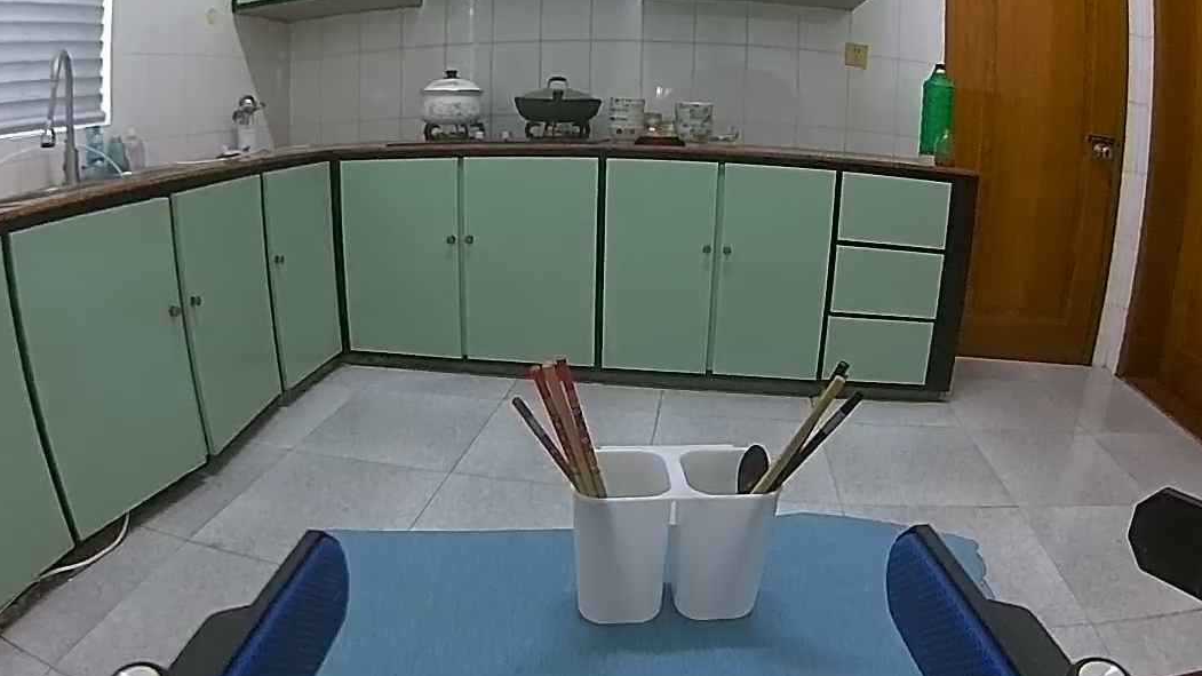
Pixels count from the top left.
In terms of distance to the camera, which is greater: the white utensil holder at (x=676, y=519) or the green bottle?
The green bottle

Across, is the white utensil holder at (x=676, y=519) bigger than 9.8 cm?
Yes

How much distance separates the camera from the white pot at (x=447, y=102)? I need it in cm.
230 cm

